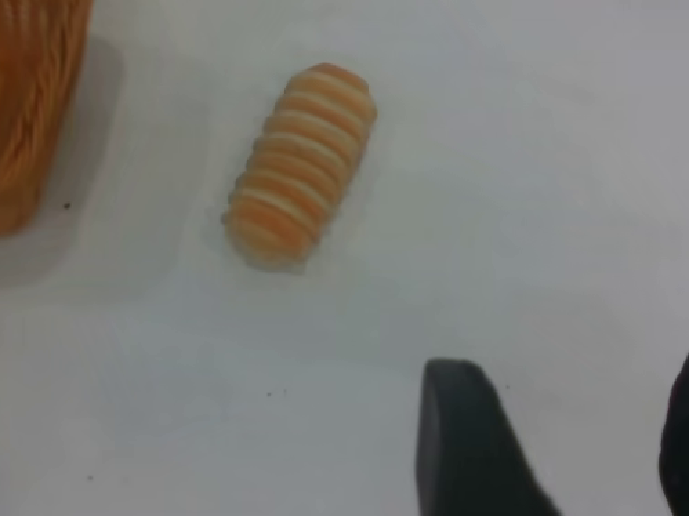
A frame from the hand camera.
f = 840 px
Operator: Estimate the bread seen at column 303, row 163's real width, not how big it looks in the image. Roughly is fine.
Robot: 0.06 m
